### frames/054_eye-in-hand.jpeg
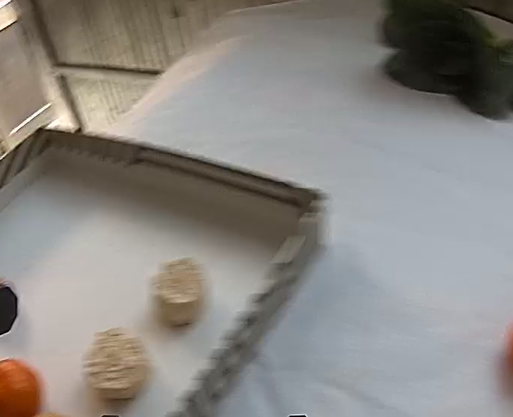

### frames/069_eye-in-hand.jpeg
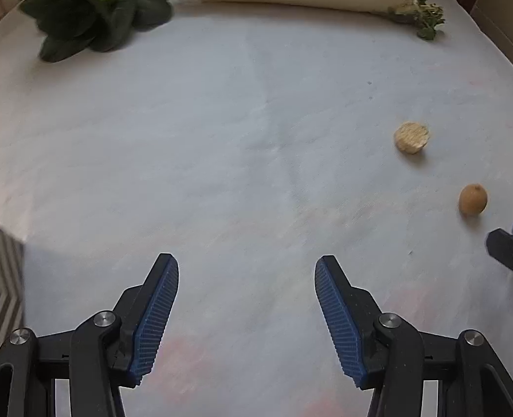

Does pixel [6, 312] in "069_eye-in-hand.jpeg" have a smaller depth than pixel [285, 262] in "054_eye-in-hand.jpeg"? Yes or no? Yes
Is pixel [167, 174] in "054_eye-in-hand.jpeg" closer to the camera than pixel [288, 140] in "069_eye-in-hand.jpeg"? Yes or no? No
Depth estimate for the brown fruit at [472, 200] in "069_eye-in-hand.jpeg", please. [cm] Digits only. 18.7
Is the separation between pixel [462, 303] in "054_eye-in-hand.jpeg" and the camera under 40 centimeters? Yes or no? Yes
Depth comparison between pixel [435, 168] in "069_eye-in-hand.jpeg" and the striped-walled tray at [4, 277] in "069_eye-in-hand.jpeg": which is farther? pixel [435, 168] in "069_eye-in-hand.jpeg"
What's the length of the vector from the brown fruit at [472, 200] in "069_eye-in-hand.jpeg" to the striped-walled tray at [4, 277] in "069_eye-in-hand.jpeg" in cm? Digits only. 33.0
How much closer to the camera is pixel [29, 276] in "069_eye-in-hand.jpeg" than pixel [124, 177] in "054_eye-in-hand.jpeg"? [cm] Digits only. 14.8
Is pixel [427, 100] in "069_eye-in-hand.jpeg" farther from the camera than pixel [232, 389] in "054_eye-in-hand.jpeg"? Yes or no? Yes
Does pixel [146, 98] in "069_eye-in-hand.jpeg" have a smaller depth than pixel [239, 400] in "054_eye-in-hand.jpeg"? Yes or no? No
